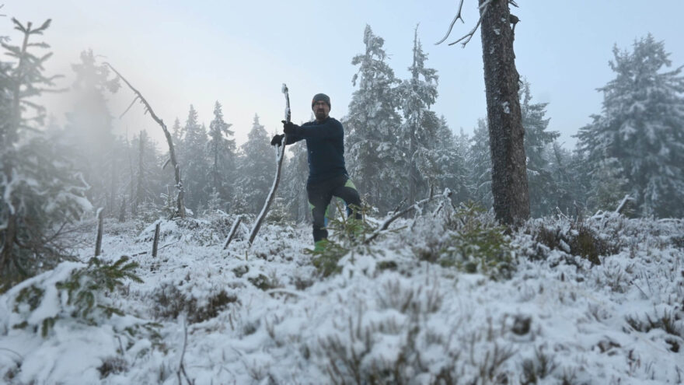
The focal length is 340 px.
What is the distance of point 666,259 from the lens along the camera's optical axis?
11.5 ft

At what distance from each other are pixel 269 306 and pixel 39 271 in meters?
1.99

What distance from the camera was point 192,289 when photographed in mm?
3051

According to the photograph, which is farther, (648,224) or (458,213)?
(648,224)

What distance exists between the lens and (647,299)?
2564mm

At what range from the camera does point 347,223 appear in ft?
9.96

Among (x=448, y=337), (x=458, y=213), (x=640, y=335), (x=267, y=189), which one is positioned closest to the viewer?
(x=448, y=337)

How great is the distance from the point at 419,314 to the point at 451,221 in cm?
254

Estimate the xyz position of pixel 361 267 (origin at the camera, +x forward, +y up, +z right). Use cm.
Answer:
(201, -44, 12)

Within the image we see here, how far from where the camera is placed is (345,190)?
502 cm

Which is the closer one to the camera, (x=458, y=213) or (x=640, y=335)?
(x=640, y=335)

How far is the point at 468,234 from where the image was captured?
2.73m

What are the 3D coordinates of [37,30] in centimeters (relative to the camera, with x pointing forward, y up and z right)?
(298, 140, -264)

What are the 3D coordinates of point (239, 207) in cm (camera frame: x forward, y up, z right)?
(2642, -113, -791)

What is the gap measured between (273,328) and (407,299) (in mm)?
815

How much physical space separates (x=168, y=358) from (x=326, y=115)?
4.17m

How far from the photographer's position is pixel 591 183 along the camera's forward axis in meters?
31.5

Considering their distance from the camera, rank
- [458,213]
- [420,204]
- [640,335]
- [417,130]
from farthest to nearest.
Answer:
[417,130] > [420,204] > [458,213] > [640,335]

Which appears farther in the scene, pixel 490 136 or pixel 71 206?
pixel 490 136

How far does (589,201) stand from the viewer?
3014 centimetres

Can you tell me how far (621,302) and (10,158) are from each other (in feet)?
15.0

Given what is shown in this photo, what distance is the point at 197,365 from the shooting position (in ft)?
6.27

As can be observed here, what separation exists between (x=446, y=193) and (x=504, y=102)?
6.41 feet
